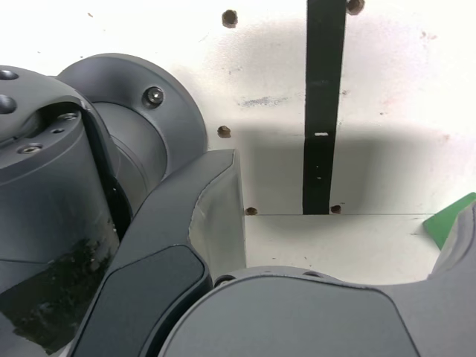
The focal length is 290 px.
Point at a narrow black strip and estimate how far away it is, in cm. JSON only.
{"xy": [324, 103], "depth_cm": 17.5}
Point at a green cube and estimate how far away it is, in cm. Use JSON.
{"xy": [442, 224], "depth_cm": 20.8}
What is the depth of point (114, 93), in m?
0.162
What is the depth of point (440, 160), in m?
0.189
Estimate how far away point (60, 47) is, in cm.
17.0
